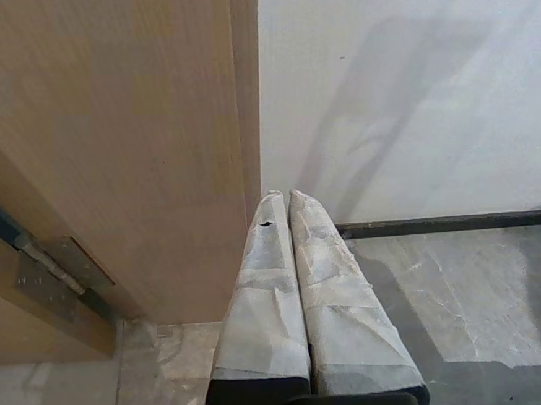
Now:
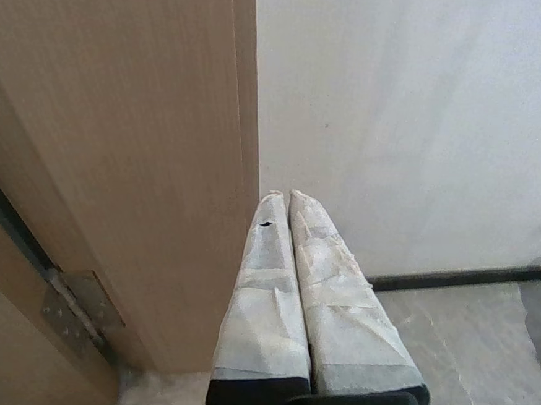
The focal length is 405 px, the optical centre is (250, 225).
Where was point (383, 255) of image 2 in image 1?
[394, 200]
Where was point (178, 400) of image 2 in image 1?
[177, 350]
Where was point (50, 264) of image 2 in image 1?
[20, 232]
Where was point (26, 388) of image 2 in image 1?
[16, 348]
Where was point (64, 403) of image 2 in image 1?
[59, 357]
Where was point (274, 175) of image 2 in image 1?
[276, 118]
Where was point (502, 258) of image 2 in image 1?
[524, 201]
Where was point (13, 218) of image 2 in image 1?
out of view
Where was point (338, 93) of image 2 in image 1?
[358, 17]
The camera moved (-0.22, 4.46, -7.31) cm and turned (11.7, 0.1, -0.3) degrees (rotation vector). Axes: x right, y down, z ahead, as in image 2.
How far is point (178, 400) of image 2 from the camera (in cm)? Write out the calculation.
In image 1: (177, 350)
Lens distortion: small
Corrected for the turn = (177, 350) rotated by (-11.7, -0.1, 0.3) degrees = (169, 448)
Disparity in y = 448 - 400 = 48 px
Pixels from centre = 448 - 225 = 223 px
Depth = (focal length * move down - pixels from centre * move ahead) / disparity = (405 * 4.46 - 223 * (-7.31)) / 48 = (1806.3 - (-1630.13)) / 48 = 3436.43 / 48 = 71.6 cm
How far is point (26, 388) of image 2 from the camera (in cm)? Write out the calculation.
In image 1: (16, 348)
Lens distortion: small
Corrected for the turn = (16, 348) rotated by (-11.7, -0.1, 0.3) degrees = (-7, 445)
Disparity in y = 445 - 388 = 57 px
Pixels from centre = 445 - 225 = 220 px
Depth = (focal length * move down - pixels from centre * move ahead) / disparity = (405 * 4.46 - 220 * (-7.31)) / 57 = (1806.3 - (-1608.2)) / 57 = 3414.5 / 57 = 59.9 cm
